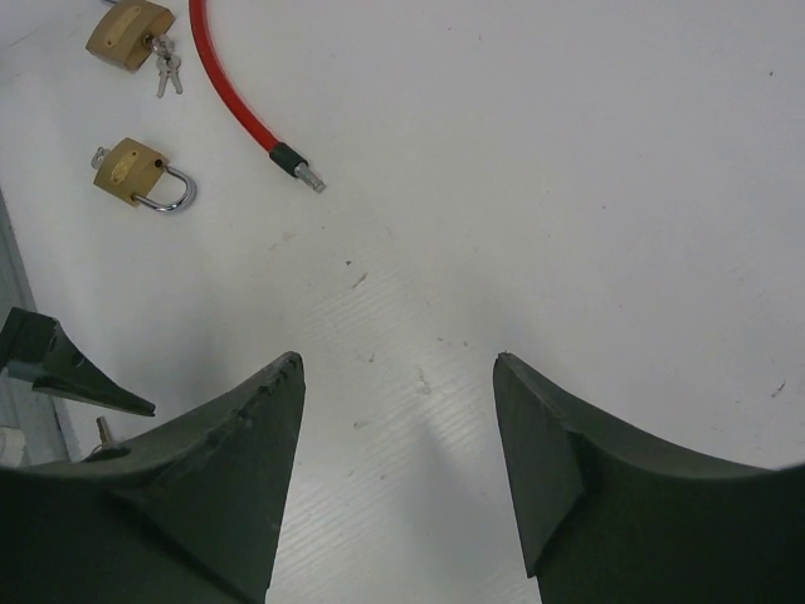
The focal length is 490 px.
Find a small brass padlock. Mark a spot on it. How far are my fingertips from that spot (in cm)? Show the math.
Where the fingertips would meet: at (399, 363), depth ~ 14.9 cm
Small brass padlock: at (130, 169), depth ~ 38.4 cm
Forward = object depth - fingertip depth = 38.4 - 14.9 = 23.5 cm
Right of the fingertips ~ -21.6 cm
Down from the fingertips ~ -12.5 cm
Straight-line distance = sqrt(forward**2 + right**2 + down**2) = sqrt(23.5**2 + (-21.6)**2 + (-12.5)**2) = 34.3 cm
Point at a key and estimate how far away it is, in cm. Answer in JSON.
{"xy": [169, 66], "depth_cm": 42.8}
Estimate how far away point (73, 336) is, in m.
0.370
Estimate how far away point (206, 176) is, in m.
0.390
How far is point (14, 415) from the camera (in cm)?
36.3
